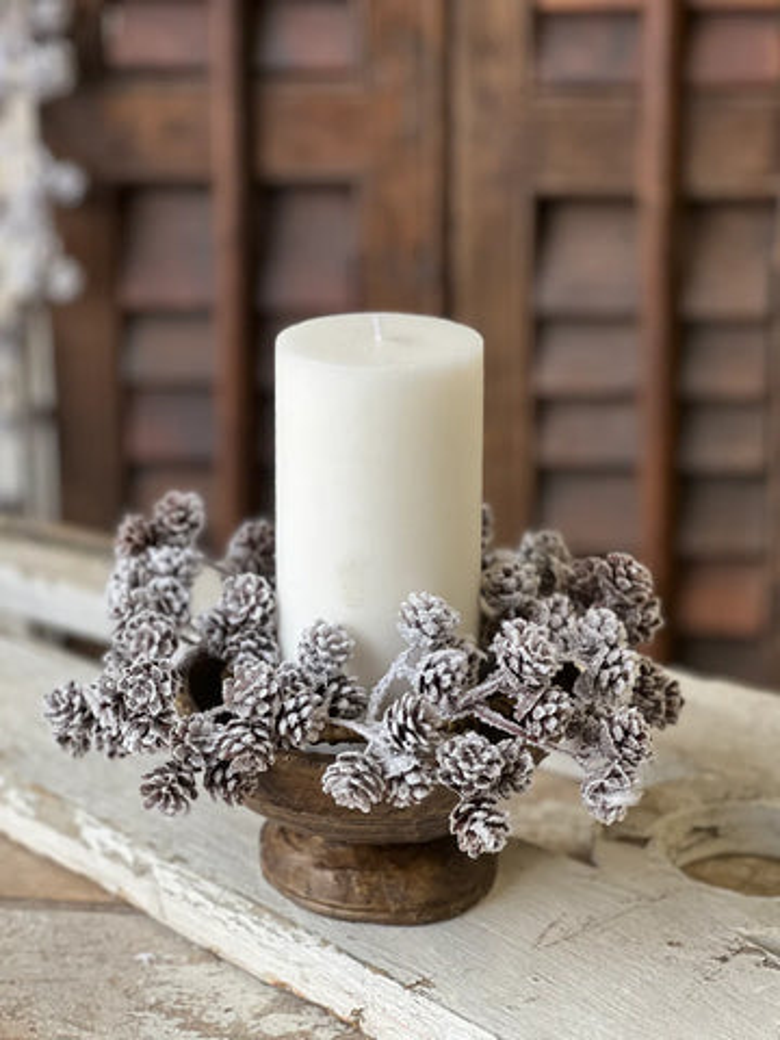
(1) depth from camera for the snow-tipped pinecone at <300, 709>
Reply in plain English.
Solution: The estimated depth of the snow-tipped pinecone at <300, 709> from the camera is 95.6 cm.
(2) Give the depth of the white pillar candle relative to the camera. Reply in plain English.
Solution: The camera is separated from the white pillar candle by 97.9 cm.
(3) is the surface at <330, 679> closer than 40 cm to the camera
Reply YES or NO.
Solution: NO.
